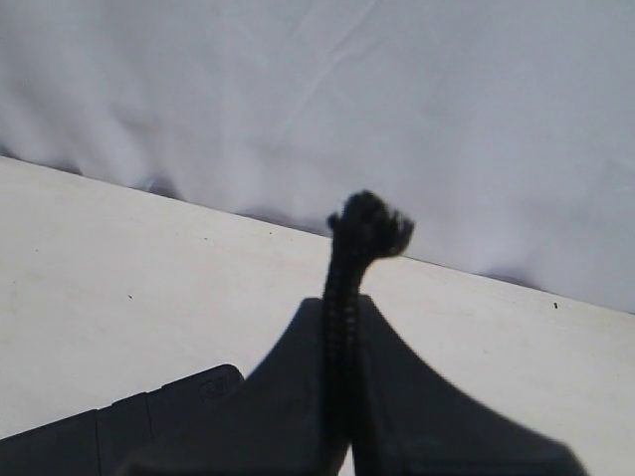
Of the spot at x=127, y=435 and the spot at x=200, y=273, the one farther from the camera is the spot at x=200, y=273.
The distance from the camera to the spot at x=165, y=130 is 50 cm.
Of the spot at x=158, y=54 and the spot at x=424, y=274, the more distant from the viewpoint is the spot at x=424, y=274.
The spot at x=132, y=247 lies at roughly 55 cm from the camera.
